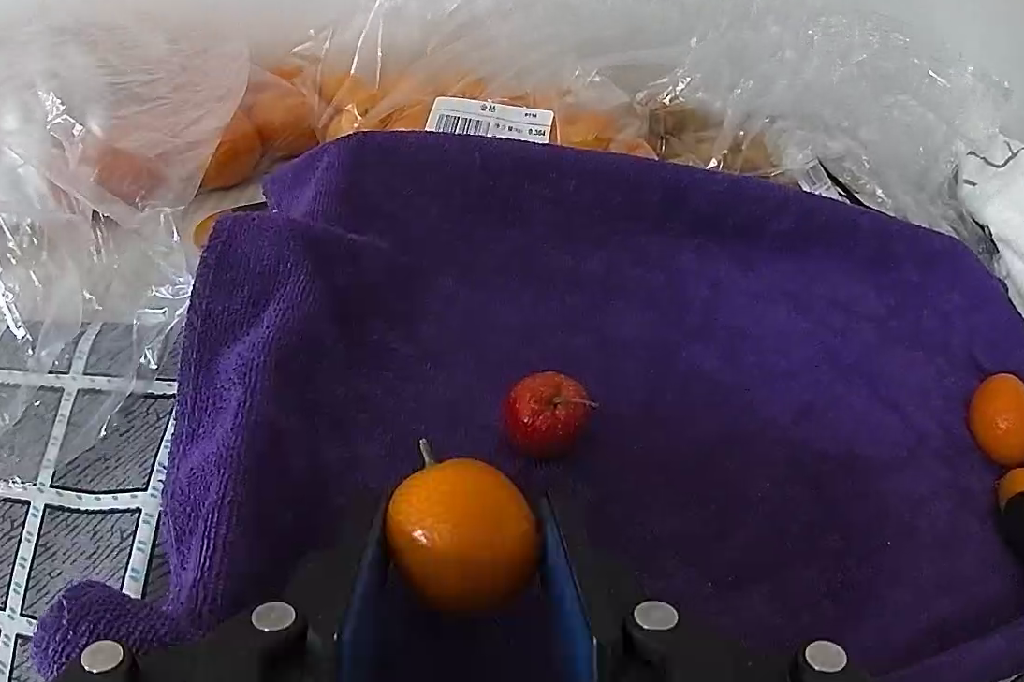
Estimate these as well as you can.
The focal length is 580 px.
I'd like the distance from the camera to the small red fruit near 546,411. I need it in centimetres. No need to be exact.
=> 14
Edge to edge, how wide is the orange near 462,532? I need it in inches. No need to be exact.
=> 1
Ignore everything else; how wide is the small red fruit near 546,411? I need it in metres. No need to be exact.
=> 0.02
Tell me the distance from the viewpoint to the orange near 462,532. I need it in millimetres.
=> 101
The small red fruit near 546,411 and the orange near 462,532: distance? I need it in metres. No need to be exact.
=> 0.05
